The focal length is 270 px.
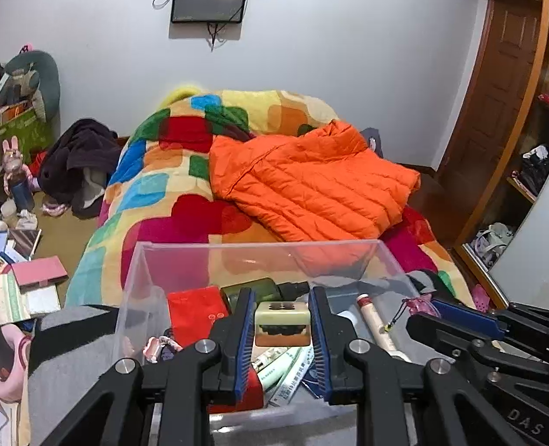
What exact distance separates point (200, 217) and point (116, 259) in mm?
174

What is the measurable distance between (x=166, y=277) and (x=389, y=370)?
23.5 cm

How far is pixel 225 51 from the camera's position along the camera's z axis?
1.32 metres

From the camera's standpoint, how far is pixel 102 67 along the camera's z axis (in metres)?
1.14

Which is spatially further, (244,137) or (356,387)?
(244,137)

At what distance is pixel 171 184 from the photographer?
22.91 inches

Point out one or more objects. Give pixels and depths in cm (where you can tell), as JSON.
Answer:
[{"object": "clear plastic box", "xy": [140, 269]}, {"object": "patchwork quilt", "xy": [162, 191], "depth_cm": 55.9}, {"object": "orange quilted jacket", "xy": [310, 182], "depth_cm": 54.6}, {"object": "small pale-green block", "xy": [282, 323], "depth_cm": 10.7}, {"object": "screen", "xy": [210, 0]}]

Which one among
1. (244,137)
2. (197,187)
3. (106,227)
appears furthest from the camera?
(244,137)

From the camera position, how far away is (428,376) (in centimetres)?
5.9

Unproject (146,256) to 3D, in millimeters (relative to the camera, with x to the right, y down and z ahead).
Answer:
(-122, 32, 232)

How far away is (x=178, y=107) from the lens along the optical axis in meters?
0.74

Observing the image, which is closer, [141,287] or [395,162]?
[141,287]

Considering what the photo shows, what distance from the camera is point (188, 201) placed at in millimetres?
529

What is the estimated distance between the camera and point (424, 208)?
179.4cm

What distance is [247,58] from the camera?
4.527 ft

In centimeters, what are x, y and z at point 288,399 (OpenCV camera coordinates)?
(1.0, 14.5, 18.4)

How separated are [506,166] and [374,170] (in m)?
1.01

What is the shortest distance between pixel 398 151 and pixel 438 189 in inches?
20.83
